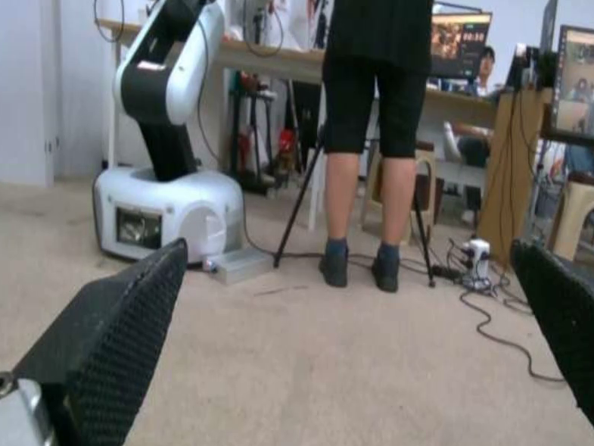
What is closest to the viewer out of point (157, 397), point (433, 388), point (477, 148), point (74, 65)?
point (157, 397)

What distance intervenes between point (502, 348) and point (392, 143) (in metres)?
0.667

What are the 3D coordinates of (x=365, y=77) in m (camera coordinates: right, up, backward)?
(0.251, 0.399, -1.358)

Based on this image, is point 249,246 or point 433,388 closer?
point 433,388

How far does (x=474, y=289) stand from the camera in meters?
1.583

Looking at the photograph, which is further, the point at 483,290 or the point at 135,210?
the point at 483,290

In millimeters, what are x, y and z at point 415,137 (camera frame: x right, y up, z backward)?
(459, 248, -1419)

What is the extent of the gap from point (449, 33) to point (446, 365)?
191.6 centimetres

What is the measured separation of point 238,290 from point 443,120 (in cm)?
172.9

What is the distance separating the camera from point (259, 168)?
2.532 m

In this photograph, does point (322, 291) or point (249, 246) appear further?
point (249, 246)

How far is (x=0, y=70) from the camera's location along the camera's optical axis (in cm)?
183.4

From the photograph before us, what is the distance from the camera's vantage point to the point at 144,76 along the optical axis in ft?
4.068

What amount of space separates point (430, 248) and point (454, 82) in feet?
2.984

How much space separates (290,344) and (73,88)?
1.828m

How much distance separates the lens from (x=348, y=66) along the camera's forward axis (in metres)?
1.345

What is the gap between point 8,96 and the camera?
1856mm

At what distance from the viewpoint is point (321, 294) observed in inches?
53.03

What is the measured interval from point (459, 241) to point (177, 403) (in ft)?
6.351

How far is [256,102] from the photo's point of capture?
2.637 meters

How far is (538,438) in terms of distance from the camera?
0.798m

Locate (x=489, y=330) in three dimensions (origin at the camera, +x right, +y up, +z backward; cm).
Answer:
(68.7, -28.7, -126.3)

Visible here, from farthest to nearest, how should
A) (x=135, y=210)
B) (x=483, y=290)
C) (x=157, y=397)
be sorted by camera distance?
(x=483, y=290), (x=135, y=210), (x=157, y=397)
